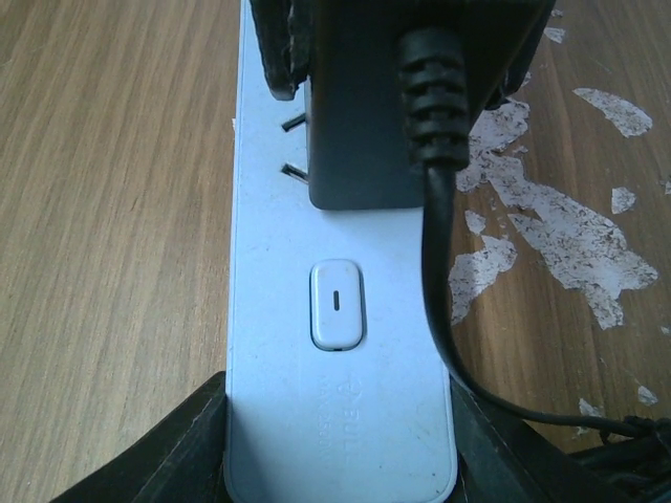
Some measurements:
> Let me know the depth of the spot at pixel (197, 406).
76 millimeters or so.
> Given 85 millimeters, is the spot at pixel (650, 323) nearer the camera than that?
no
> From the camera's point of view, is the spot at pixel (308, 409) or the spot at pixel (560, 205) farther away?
The spot at pixel (560, 205), it's more distant.
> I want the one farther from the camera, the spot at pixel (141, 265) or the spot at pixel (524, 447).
Probably the spot at pixel (141, 265).
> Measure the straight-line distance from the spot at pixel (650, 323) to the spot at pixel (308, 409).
98 millimeters or so.
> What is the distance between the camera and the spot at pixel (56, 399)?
The camera is 107 millimeters from the spot at pixel (56, 399).
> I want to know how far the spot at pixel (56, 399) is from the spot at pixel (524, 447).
I get 113 millimeters.
